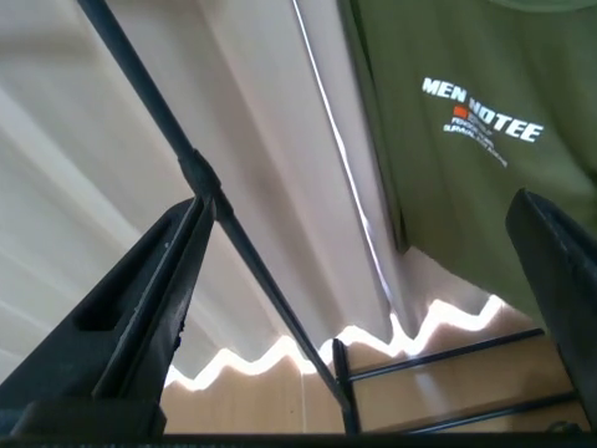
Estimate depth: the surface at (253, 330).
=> 109.9cm
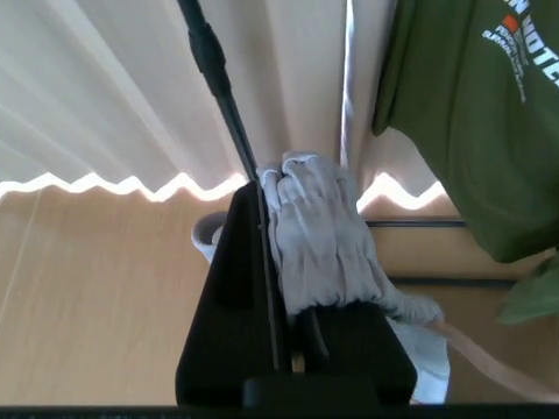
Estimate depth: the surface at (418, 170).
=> 100.6cm
